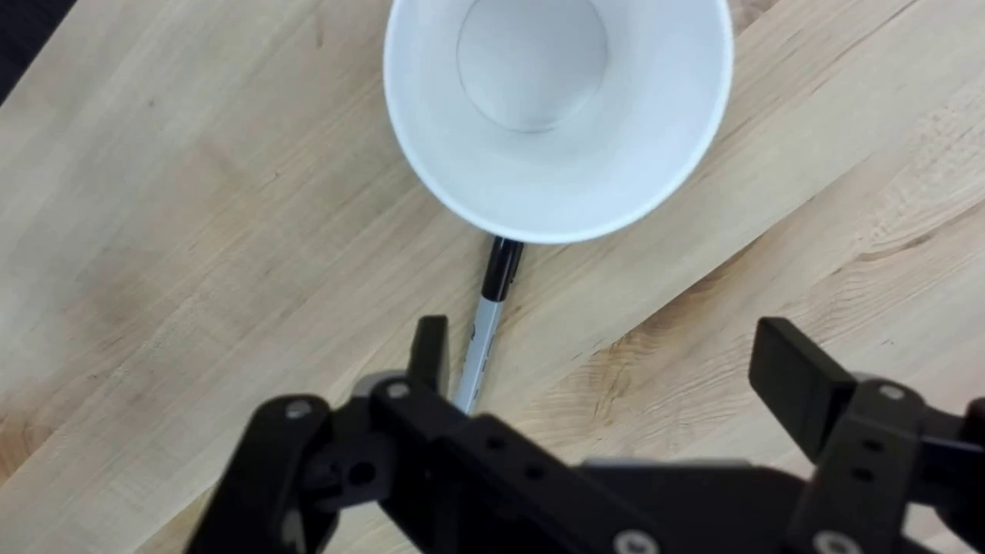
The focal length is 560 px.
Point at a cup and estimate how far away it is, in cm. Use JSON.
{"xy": [559, 95], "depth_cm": 24.0}
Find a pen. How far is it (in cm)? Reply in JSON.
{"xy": [483, 335], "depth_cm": 28.3}
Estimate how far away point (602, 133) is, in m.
0.213
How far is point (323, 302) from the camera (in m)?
0.287
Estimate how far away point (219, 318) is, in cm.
29.0
